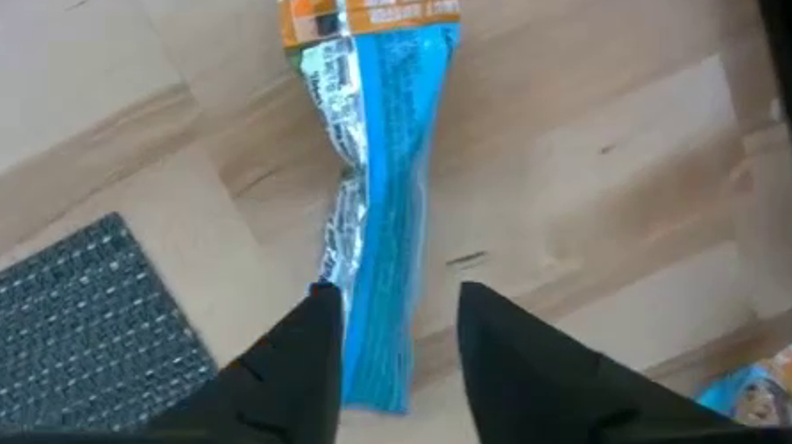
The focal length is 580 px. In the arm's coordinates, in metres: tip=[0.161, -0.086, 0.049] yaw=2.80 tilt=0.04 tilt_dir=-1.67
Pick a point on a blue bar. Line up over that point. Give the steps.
Blue bar: at (379, 203)
Where the gripper would land: (403, 250)
Gap right in the picture ≈ -0.007 m
Gap up in the picture ≈ 0.013 m
Picture right, in the arm's axes = (cos(yaw), sin(yaw)) = (cos(2.80), sin(2.80)) = (-0.942, 0.335)
Picture up, in the arm's axes = (-sin(yaw), cos(yaw)) = (-0.335, -0.942)
Move = gap right × picture right + gap up × picture up = -0.007 × (-0.942, 0.335) + 0.013 × (-0.335, -0.942) = (0.002, -0.015) m
New position = tip + move = (0.161, -0.086) + (0.002, -0.015) = (0.163, -0.101) m
Length of the move = √(0.002² + (-0.015)²) = 0.015 m
Lined up before moving (within 0.02 m)? 0.015 < 0.02, so yes
